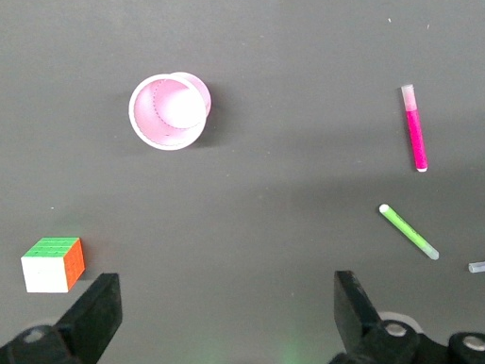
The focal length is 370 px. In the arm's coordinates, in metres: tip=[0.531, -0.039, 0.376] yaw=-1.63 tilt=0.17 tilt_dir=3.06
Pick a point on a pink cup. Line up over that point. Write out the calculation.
Pink cup: at (170, 104)
Where the gripper would land: (245, 134)
Gap right in the image ~ -0.106 m
Gap up in the image ~ 0.048 m
Image right, in the arm's axes = (cos(yaw), sin(yaw)) = (cos(-1.63), sin(-1.63)) = (-0.059, -0.998)
Image up, in the arm's axes = (-sin(yaw), cos(yaw)) = (0.998, -0.059)
Move = gap right * image right + gap up * image up = -0.106 * (-0.059, -0.998) + 0.048 * (0.998, -0.059) = (0.054, 0.103) m
Goal = tip + move = (0.531, -0.039) + (0.054, 0.103) = (0.585, 0.064) m
Distance to move = sqrt(0.054**2 + 0.103**2) = 0.116 m
Lined up to begin with (within 0.02 m)? 0.116 >= 0.02, so no
